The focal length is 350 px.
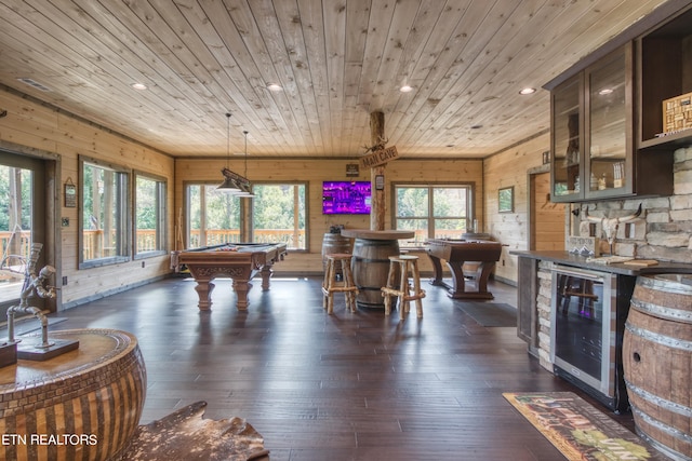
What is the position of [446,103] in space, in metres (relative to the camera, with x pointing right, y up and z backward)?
(1.25, 1.59, -4.38)

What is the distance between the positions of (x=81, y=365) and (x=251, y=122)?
14.4ft

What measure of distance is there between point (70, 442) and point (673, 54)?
367cm

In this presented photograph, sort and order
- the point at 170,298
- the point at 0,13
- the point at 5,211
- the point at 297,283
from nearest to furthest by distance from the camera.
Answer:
the point at 0,13, the point at 5,211, the point at 170,298, the point at 297,283

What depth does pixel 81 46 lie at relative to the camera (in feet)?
9.68

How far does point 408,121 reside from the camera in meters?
5.12

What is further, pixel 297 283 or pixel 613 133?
pixel 297 283

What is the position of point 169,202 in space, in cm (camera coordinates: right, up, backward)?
(-378, 60, -750)

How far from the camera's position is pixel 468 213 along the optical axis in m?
7.92

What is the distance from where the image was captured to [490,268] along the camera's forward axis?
5.47 m

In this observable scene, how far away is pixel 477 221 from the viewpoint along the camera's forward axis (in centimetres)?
772

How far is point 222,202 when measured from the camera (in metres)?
7.89

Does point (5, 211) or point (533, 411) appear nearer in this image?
point (533, 411)

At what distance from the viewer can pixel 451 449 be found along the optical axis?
1771mm

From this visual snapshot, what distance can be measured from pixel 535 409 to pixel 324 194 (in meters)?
6.16

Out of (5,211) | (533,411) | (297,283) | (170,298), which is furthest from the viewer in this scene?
(297,283)

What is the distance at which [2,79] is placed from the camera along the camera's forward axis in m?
3.64

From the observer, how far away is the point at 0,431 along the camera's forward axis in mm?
1092

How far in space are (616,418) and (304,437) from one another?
1.82 metres

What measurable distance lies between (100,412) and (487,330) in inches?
136

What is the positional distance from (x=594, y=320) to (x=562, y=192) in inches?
49.0

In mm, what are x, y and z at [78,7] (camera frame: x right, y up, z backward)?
(-1845, 1543, -2414)

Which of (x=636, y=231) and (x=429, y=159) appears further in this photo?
(x=429, y=159)
